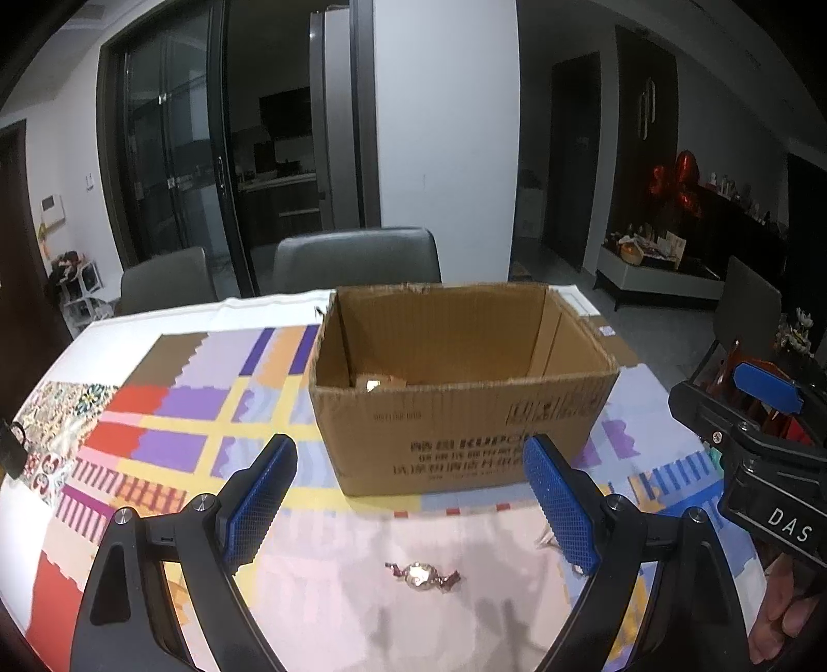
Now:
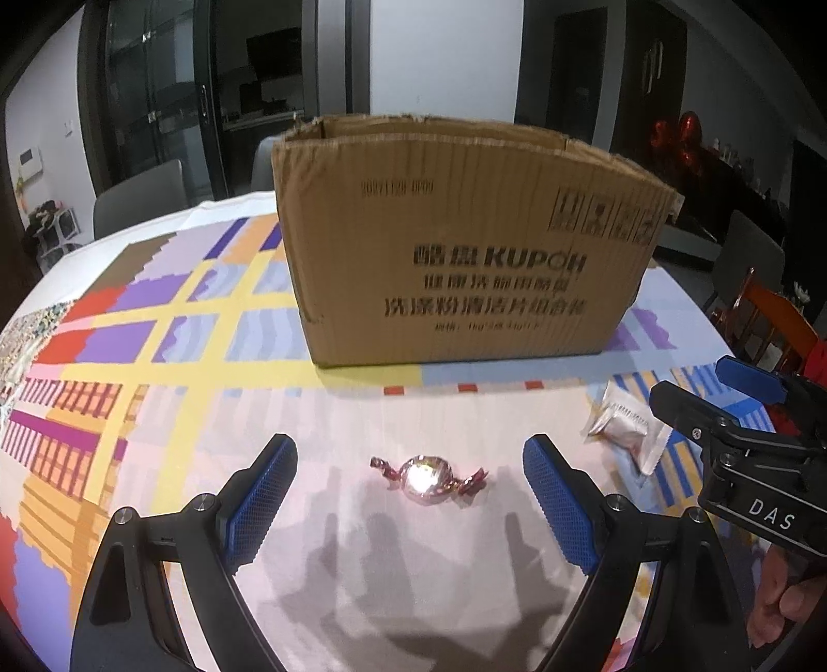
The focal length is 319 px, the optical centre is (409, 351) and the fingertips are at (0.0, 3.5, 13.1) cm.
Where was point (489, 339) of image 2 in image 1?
[469, 480]
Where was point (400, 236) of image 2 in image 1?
[400, 438]
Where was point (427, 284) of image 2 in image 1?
[420, 459]
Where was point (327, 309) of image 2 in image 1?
[354, 470]
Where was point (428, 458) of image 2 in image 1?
[421, 564]
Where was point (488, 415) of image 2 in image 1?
[467, 531]
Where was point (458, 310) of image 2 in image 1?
[444, 469]
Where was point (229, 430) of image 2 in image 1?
[284, 540]
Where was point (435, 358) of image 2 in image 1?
[431, 491]
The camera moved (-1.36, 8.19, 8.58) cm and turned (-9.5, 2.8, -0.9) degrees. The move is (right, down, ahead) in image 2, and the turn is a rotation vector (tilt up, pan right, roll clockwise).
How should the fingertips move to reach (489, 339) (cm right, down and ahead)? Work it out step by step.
In image 1: (469, 480)
Lens distortion: too large to triangulate
Depth ≈ 21.0 cm
Right of the camera = (x − centre x) × depth / focal length = (489 − 409) × 21.0 / 319 = 5.3 cm
Down from the camera = (y − centre y) × depth / focal length = (339 − 351) × 21.0 / 319 = -0.8 cm
From the fingertips = (right, down, depth) − fingertips = (5.3, -0.8, 21.0) − (0.0, 3.5, 13.1) = (5.3, -4.3, 7.9) cm
Between the fingers? no
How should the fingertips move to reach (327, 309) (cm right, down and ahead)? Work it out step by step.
In image 1: (354, 470)
Lens distortion: too large to triangulate
Depth ≈ 17.9 cm
Right of the camera = (x − centre x) × depth / focal length = (327 − 409) × 17.9 / 319 = -4.6 cm
Down from the camera = (y − centre y) × depth / focal length = (309 − 351) × 17.9 / 319 = -2.4 cm
From the fingertips = (right, down, depth) − fingertips = (-4.6, -2.4, 17.9) − (0.0, 3.5, 13.1) = (-4.6, -5.9, 4.8) cm
Between the fingers? no
